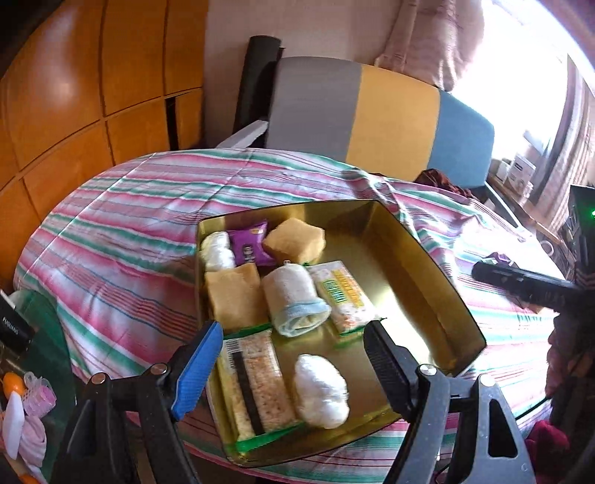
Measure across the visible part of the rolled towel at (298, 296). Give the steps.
Real span ≈ 5.4 cm
Edge pixels: (270, 314), (315, 286)
Span in the image = √((315 − 270)² + (314 − 286)²) = 53 px
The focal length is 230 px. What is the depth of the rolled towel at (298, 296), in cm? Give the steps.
Depth = focal length × real span ÷ span in the image = 230 × 5.4 ÷ 53 = 23.4 cm
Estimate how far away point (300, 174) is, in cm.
48.7
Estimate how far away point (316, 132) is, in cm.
90.0
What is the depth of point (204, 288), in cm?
22.5
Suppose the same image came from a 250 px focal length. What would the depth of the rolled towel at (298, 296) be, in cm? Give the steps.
Depth = focal length × real span ÷ span in the image = 250 × 5.4 ÷ 53 = 25.5 cm
